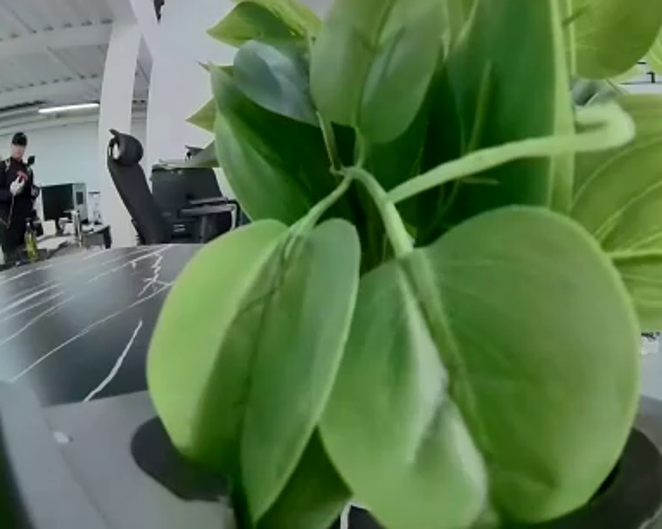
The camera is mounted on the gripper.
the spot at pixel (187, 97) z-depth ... 272 cm
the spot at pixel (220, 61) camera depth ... 272 cm
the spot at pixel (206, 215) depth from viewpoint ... 118 cm
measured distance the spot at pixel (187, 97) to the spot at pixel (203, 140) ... 57 cm
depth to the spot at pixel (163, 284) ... 38 cm
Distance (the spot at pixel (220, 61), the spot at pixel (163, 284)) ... 363 cm
